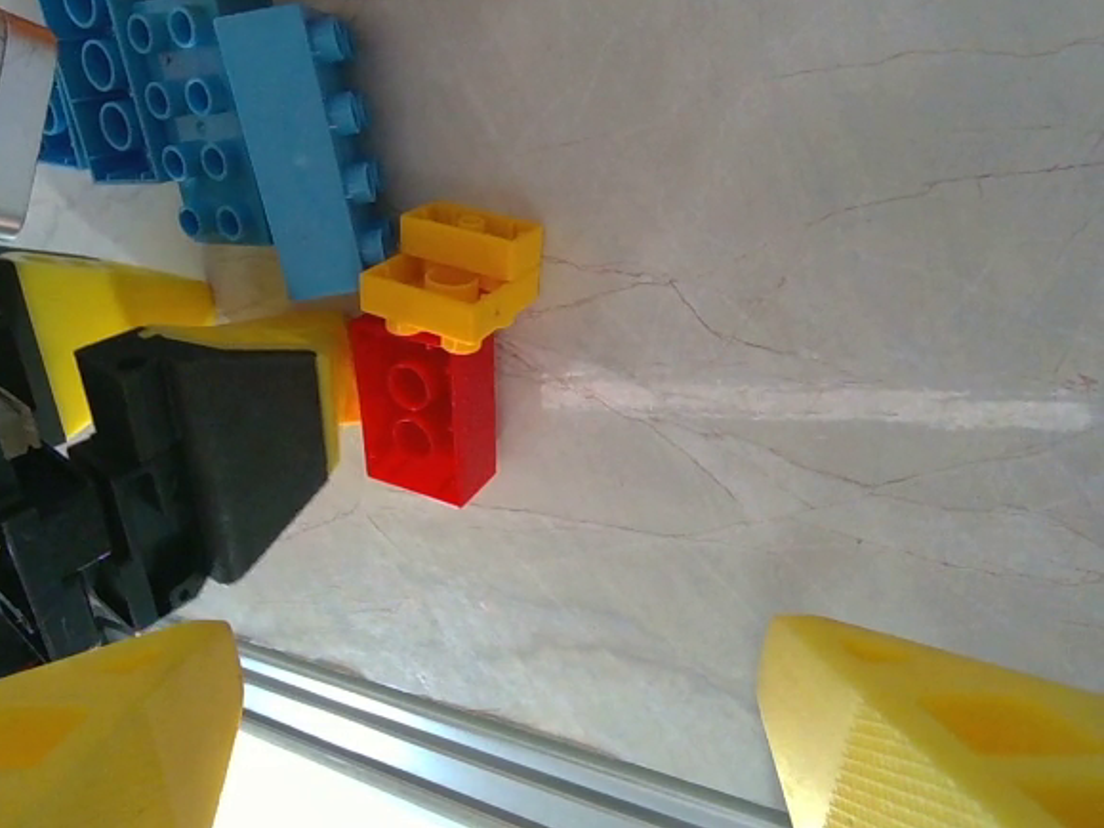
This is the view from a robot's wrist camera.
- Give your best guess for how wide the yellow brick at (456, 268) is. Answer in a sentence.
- That'd be about 1.5 in.
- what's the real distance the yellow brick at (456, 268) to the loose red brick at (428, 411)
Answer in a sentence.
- I'd say 1.5 in.
